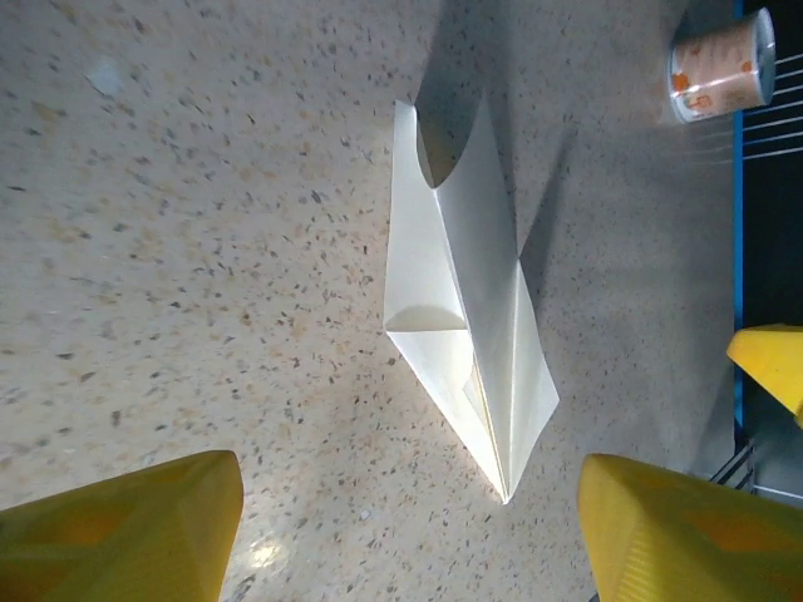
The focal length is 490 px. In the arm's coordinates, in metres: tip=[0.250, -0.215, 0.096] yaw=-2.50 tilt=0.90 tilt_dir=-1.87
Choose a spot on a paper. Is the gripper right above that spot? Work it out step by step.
Paper: pixel (458, 306)
Where the gripper would land: (215, 409)
Gap right in the picture ≈ 0.118 m
Gap up in the picture ≈ 0.033 m
Picture right, in the arm's axes = (cos(yaw), sin(yaw)) = (cos(-2.50), sin(-2.50)) = (-0.801, -0.598)
Picture up, in the arm's axes = (-sin(yaw), cos(yaw)) = (0.598, -0.801)
Move = gap right * picture right + gap up * picture up = 0.118 * (-0.801, -0.598) + 0.033 * (0.598, -0.801) = (-0.075, -0.097) m
Goal = tip + move = (0.250, -0.215) + (-0.075, -0.097) = (0.175, -0.312) m
Length of the move = sqrt((-0.075)^2 + (-0.097)^2) = 0.123 m
Lined up (within 0.02 m)? 0.123 >= 0.02, so no
